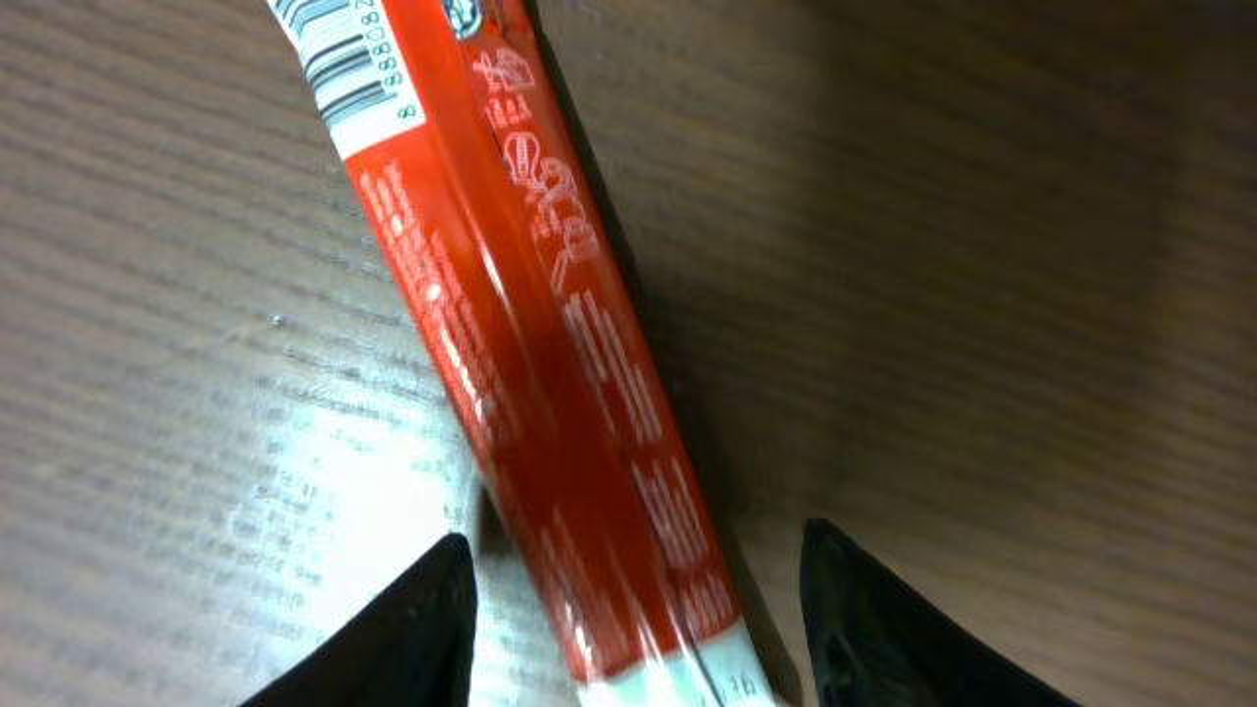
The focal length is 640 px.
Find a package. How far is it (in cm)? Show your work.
Location: (425, 75)
Edges: (446, 385), (629, 303)
Apparent size = √((629 − 446)² + (385 − 303)²) = 201 px
Physical size ≈ 2.7 cm
Depth = focal length × physical size ÷ apparent size = 640 × 2.7 ÷ 201 = 8.6 cm
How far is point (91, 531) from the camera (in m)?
0.100
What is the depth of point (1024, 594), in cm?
10.8
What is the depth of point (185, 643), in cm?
10.4
